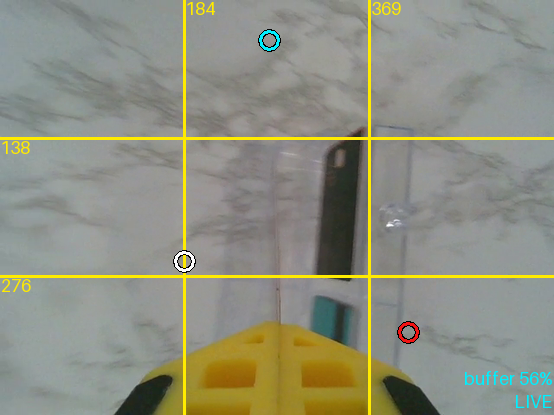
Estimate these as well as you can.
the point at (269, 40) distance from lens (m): 0.30
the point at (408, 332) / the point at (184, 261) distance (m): 0.19
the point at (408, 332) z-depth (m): 0.28
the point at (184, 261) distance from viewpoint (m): 0.27
